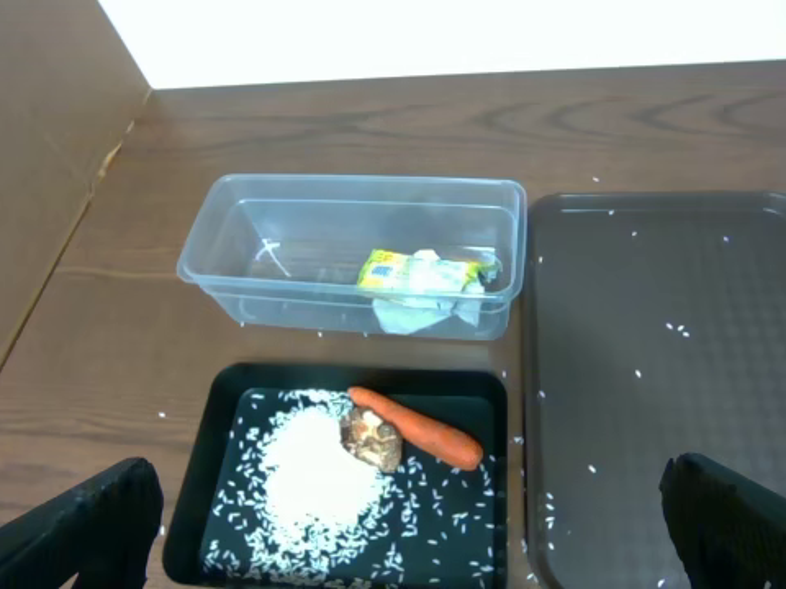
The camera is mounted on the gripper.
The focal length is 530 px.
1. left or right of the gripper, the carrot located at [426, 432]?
right
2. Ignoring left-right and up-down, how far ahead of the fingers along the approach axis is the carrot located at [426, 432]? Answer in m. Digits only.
0.288
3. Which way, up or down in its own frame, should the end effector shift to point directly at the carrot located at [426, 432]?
down
